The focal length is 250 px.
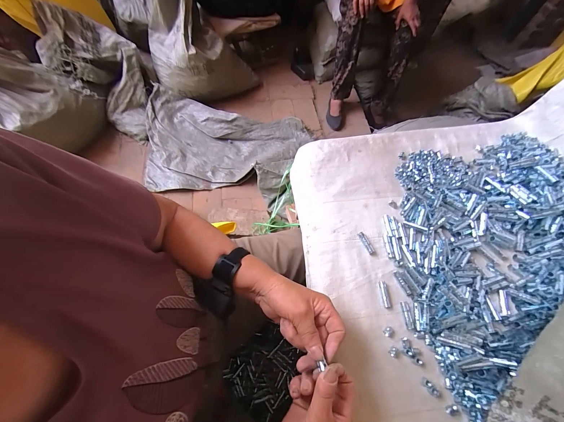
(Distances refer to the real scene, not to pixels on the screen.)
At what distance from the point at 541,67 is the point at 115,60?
1775 mm

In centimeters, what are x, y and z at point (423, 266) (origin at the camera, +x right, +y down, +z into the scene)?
(24.2, 9.5, 42.5)

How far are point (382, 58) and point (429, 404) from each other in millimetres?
1423

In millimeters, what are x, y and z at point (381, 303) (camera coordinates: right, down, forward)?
(165, 154, 413)

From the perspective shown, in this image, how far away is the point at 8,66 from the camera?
29.63 inches

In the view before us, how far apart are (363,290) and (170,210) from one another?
1.121 feet

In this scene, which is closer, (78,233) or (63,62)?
(78,233)

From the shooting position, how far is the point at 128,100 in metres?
0.983

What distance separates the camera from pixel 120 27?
1087 mm

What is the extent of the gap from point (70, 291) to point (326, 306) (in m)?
0.281

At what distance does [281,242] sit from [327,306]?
24.8cm

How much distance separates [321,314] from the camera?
34.3 centimetres

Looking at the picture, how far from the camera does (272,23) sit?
3.549 feet

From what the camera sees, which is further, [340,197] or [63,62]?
[63,62]

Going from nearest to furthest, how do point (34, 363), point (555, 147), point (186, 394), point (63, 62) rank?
point (34, 363), point (186, 394), point (555, 147), point (63, 62)

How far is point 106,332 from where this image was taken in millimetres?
225

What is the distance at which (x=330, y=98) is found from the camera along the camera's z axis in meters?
1.236

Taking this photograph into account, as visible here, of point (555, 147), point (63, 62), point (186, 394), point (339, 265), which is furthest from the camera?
point (63, 62)

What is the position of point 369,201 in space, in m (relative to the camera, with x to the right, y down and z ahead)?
(0.171, -0.018, 0.489)

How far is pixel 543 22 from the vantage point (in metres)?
1.552

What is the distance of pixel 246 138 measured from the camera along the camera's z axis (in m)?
1.106

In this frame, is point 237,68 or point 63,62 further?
point 237,68

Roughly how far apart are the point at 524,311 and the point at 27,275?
627mm
